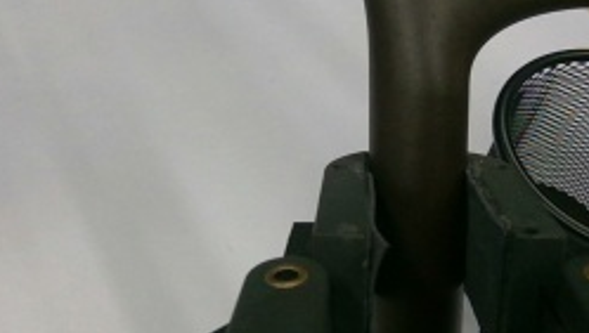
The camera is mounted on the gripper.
Question: What depth does the camera see the point at <195, 38> at? A rough figure will do. Don't use digits.
Answer: three hundred thirty-eight millimetres

Question: From where this photo was taken, how far away is the point at <88, 20>? A rough figure will do. Don't use digits.
Answer: three hundred fifty-one millimetres

Question: I'd like the distance from the camera to the point at <325, 55>. A rough figure will do. Don't use digits.
Answer: three hundred twenty-seven millimetres

Question: Compare the depth of the point at <152, 201> and the point at <429, 329>. Which is farther?
Answer: the point at <152, 201>

Question: What's the straight distance from the point at <533, 24> over to the point at <88, 20>? A rough figure will do. Don't use digits.
Answer: two hundred ninety-six millimetres

Question: Say the depth of the point at <533, 24>. A rough figure will do. Don't use digits.
Answer: three hundred thirty-seven millimetres

Question: Tell me how far it is between the point at <325, 55> and the point at <552, 320>. A rough figure will do. Don't use digits.
Answer: two hundred seventy-eight millimetres

Question: Find the real distance, not the image one, between the point at <429, 329> and the point at <152, 201>. A rough figure will do. Don't use digits.
Answer: two hundred twelve millimetres

